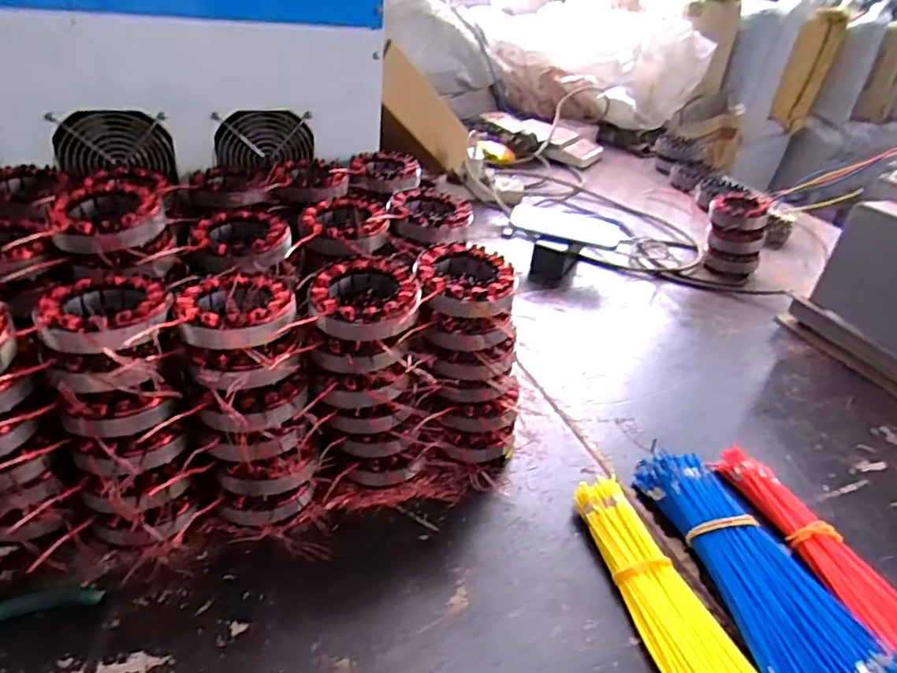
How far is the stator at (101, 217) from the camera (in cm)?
51.0
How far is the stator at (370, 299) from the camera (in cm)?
48.9
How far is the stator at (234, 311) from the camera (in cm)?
46.4
